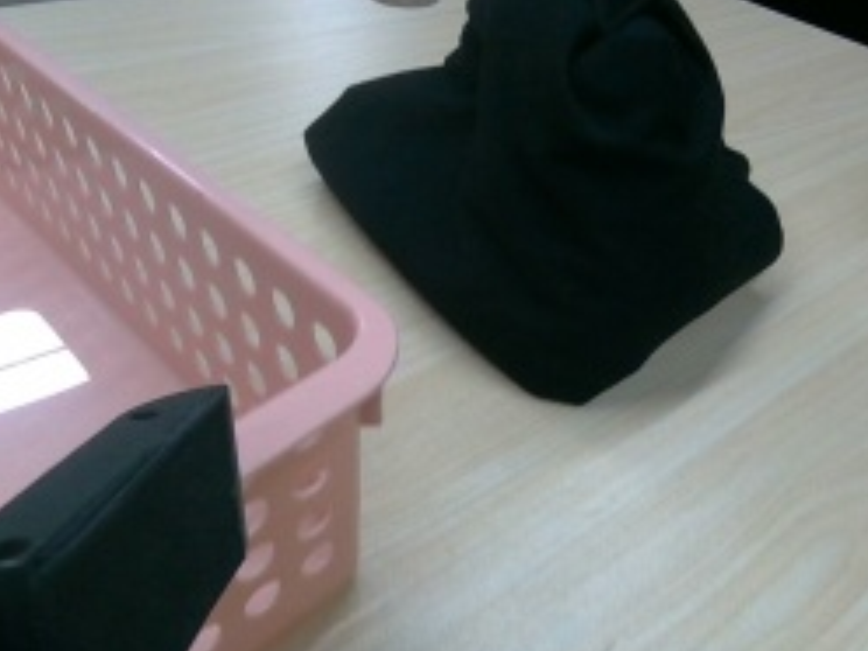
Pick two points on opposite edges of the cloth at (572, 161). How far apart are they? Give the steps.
Physical span ≈ 12.7 cm
Endpoints: (413, 287), (708, 56)
Apparent span = √((708 − 413)² + (287 − 56)²) = 375 px
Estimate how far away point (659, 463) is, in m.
0.24
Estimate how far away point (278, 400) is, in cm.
12.9
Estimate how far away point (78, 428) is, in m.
0.23
